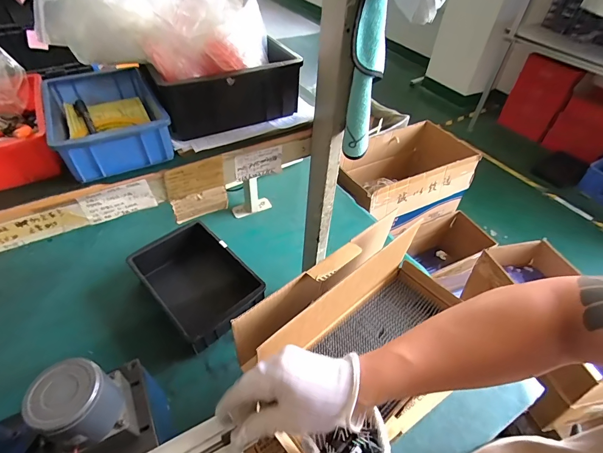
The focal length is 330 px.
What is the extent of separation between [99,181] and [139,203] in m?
0.057

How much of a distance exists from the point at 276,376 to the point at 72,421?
0.763 ft

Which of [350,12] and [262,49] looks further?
[262,49]

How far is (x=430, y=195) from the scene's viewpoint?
1543 millimetres

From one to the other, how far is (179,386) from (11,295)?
1.656ft

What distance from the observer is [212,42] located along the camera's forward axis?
0.423m

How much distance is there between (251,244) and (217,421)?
2.091 ft

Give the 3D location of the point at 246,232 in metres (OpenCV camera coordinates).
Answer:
(-0.163, 0.018, 0.991)

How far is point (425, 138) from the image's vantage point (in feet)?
5.684

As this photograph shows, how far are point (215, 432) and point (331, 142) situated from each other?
0.395m

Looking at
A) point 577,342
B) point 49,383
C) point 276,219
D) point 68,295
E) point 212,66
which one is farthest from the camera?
point 276,219

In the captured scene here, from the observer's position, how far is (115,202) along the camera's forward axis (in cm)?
43.9

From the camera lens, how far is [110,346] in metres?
0.717

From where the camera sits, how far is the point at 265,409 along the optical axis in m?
0.324

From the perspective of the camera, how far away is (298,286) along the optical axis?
18.02 inches

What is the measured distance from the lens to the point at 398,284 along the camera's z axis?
0.623 m

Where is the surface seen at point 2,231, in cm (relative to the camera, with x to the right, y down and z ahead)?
(-35.3, 0.6, 39.2)

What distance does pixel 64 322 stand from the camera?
77.8 cm

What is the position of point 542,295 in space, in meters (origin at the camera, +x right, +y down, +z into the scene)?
(0.231, 0.066, 0.317)

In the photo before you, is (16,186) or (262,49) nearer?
(16,186)

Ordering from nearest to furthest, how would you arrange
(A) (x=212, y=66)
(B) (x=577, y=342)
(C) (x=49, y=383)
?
1. (B) (x=577, y=342)
2. (C) (x=49, y=383)
3. (A) (x=212, y=66)

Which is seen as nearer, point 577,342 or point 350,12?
point 577,342

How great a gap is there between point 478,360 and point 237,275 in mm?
665
